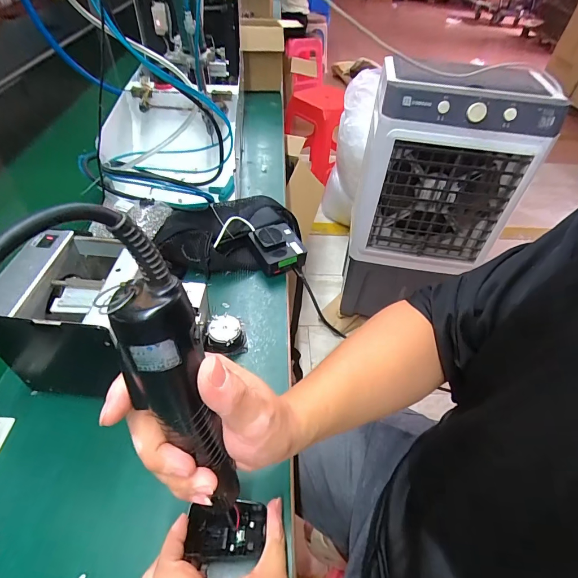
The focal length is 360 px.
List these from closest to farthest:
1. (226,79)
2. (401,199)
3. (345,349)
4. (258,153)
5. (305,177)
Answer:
(345,349)
(226,79)
(258,153)
(401,199)
(305,177)

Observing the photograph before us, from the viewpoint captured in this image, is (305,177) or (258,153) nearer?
(258,153)

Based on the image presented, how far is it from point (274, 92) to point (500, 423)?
1046 millimetres

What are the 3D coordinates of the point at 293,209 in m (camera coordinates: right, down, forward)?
(0.021, -0.389, 1.753)

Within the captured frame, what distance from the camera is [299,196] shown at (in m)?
1.686

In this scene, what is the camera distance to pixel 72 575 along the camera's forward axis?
1.026 ft

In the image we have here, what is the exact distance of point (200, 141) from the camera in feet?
2.319

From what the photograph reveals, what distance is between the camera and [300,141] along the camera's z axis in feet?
5.220

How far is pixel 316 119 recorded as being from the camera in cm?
174.1

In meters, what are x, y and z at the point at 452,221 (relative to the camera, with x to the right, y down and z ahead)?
(0.462, -0.191, 1.009)

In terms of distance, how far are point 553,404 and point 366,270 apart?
1063 mm

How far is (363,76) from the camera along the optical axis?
55.67 inches

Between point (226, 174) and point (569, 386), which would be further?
point (226, 174)

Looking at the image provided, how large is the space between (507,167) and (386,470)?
2.529 feet

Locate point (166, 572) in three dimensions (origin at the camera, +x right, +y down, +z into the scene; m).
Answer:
(-0.090, 0.207, 0.261)

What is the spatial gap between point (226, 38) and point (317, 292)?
38.26 inches

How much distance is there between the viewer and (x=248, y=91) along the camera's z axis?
104.3cm

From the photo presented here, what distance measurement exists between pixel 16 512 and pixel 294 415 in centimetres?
28.8

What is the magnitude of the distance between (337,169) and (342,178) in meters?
0.049

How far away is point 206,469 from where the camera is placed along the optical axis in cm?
23.3

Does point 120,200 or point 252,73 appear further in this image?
point 252,73

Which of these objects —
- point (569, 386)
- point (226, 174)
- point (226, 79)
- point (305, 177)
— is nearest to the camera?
point (569, 386)

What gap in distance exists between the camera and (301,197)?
1704 millimetres
